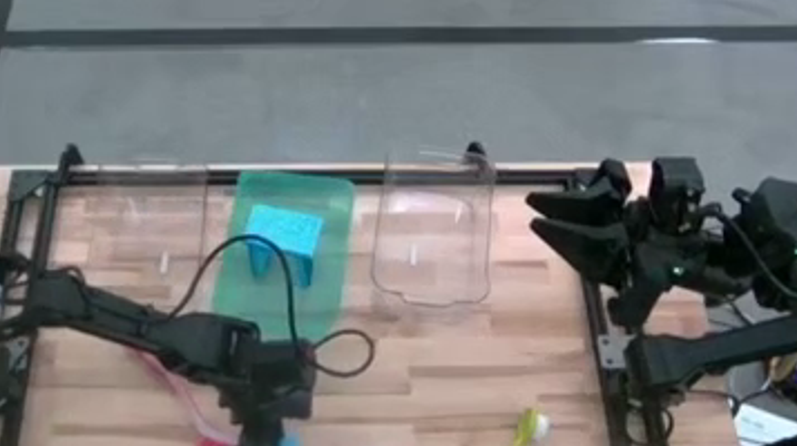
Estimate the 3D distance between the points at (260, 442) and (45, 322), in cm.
32.5
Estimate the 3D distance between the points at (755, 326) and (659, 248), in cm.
34.3
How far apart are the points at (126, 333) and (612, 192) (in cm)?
49.5
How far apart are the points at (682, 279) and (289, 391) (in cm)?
46.8
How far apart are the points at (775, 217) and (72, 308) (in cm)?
61.6
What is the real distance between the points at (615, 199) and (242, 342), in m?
0.427
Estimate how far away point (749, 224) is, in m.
0.578
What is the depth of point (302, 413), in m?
0.903
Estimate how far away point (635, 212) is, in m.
0.641
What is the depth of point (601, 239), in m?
0.601
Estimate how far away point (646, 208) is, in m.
0.638
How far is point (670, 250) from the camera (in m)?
0.618
